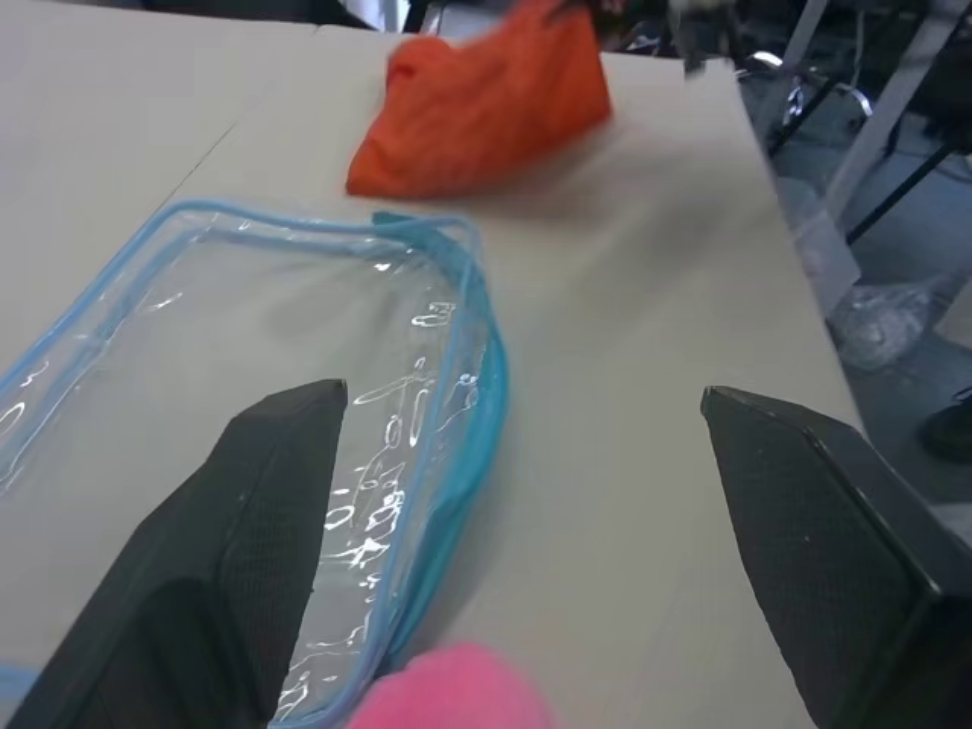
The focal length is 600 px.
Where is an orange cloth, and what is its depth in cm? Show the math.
Pixel: (474, 113)
Edges: (361, 143), (599, 60)
Span in pixels = sqrt((599 - 361)**2 + (143 - 60)**2) = 252 px
Physical span ~ 16.1 cm
Distance = focal length * physical span / span in pixels = 600 * 16.1 / 252 = 38.3 cm
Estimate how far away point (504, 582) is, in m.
0.197
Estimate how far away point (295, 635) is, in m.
0.077
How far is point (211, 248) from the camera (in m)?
0.333
